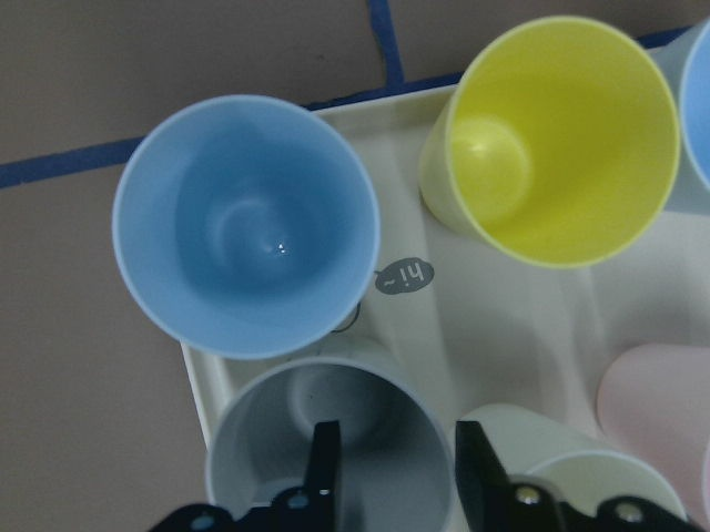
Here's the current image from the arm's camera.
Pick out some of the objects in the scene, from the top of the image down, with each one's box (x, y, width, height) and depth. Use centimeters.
yellow cup: [419, 17, 261, 250]; 21.6 cm
white tray: [182, 88, 528, 355]; 24.8 cm
blue cup: [112, 95, 267, 264]; 22.7 cm
pink cup: [597, 345, 113, 183]; 21.4 cm

